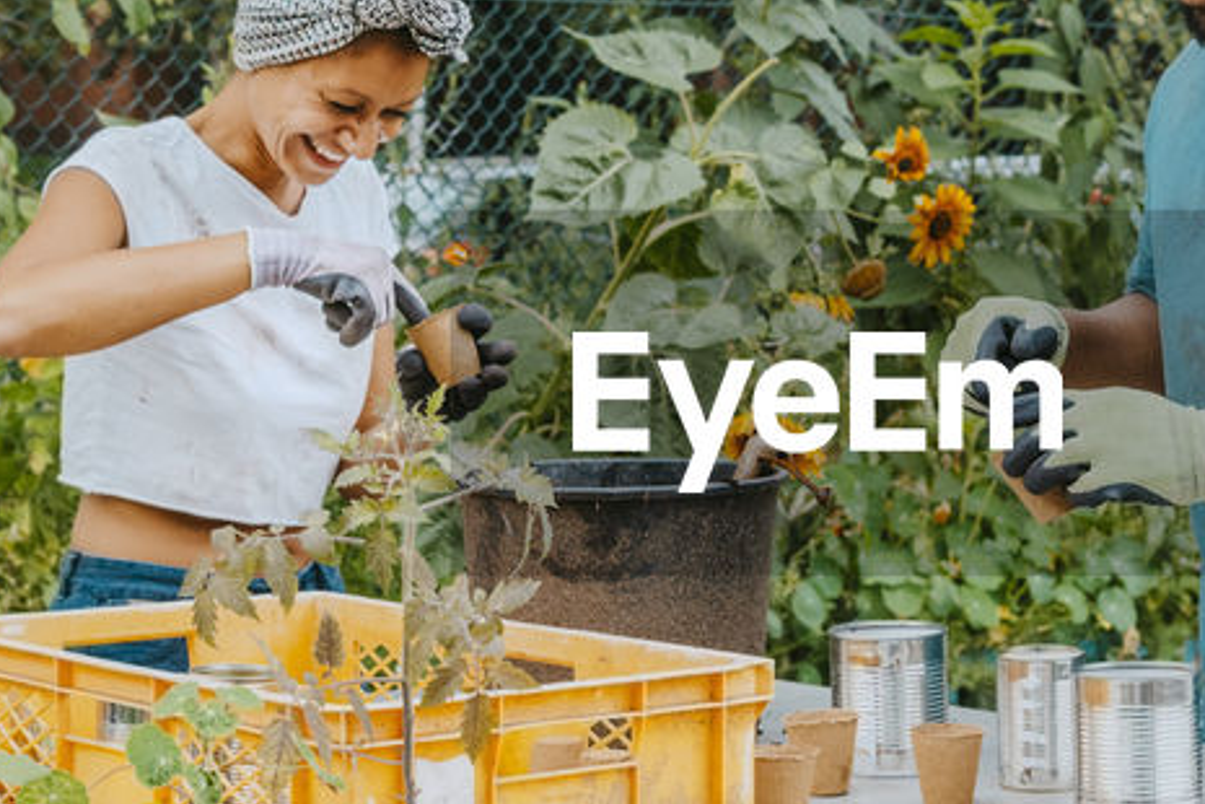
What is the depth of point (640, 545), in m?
2.615
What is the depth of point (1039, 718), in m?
2.605
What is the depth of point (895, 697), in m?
2.740
